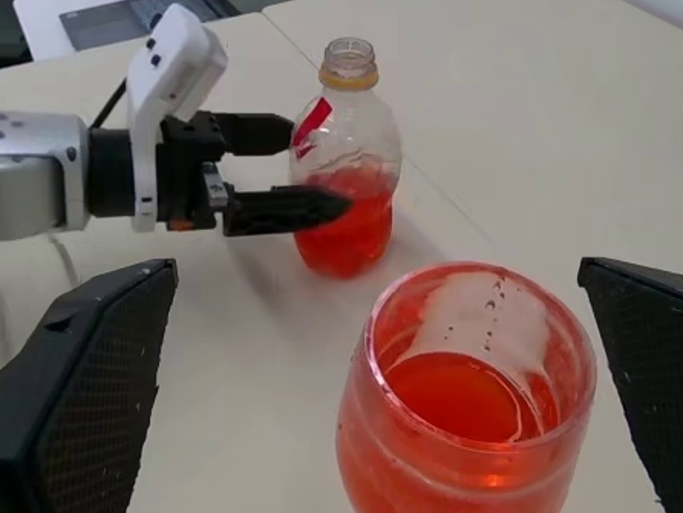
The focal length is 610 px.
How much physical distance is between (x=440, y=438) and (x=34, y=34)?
1015mm

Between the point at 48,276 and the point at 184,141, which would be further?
the point at 48,276

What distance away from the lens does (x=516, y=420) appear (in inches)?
7.54

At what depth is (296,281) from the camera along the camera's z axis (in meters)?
0.397

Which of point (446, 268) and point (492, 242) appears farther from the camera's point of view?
point (492, 242)

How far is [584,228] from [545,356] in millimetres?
287

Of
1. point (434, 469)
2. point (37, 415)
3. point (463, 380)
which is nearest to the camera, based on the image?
point (37, 415)

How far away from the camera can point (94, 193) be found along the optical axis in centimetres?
30.5

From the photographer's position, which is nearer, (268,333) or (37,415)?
(37,415)

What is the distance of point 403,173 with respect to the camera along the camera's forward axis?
47.6 cm

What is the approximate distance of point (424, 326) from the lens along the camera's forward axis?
0.196 meters

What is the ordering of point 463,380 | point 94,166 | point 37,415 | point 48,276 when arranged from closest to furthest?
1. point 37,415
2. point 463,380
3. point 94,166
4. point 48,276

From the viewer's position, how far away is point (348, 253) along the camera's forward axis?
38.6cm

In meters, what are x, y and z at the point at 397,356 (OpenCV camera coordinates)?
(0.018, 0.032, 0.197)

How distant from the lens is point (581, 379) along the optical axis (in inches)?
6.57

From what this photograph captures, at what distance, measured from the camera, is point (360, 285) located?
0.396 metres

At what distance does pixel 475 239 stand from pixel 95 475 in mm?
380

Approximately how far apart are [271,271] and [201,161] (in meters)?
0.108

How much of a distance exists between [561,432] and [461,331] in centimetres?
5.2

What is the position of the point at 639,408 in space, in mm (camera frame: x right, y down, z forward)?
(43, 22, 90)

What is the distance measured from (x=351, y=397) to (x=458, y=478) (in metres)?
0.039

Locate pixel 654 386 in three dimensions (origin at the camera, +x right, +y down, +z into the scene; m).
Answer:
(0.043, 0.018, 0.086)

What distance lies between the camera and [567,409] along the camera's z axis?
17.2 cm
